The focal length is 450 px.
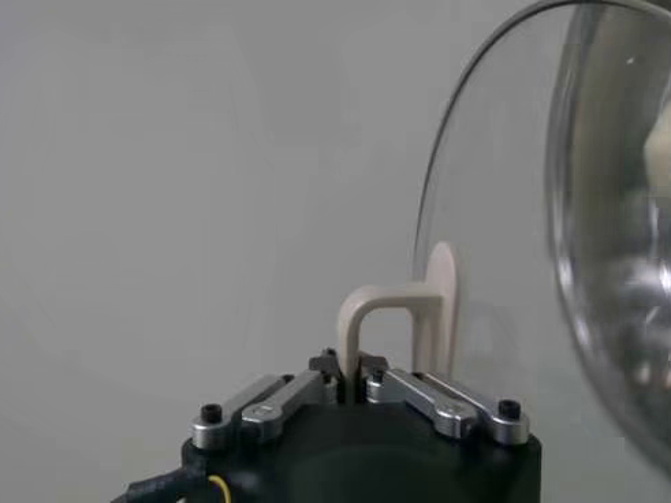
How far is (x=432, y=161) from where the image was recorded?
484 millimetres

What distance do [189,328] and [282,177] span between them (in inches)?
8.19

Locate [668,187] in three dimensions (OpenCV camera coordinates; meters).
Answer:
(0.187, -0.036, 0.256)

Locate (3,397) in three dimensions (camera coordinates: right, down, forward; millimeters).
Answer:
(-417, 182, 544)

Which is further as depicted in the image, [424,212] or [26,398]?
[26,398]

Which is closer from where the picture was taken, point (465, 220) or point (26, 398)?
point (465, 220)

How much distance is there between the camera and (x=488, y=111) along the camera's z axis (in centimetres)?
47.0

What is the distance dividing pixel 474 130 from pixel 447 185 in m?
0.062

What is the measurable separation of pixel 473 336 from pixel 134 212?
16.01 inches

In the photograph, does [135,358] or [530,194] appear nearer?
[530,194]

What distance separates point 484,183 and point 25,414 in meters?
0.615

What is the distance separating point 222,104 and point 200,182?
0.089 m

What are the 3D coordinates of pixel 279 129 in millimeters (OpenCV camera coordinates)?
(-62, -133, 491)

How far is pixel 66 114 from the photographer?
0.502 meters

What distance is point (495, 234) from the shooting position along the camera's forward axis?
1.570 feet

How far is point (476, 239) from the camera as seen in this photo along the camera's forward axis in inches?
19.08

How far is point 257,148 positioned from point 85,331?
0.995 ft

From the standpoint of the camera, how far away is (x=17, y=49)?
19.55 inches

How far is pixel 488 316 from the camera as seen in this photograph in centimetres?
48.7

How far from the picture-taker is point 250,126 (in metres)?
0.492

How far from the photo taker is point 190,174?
502 mm
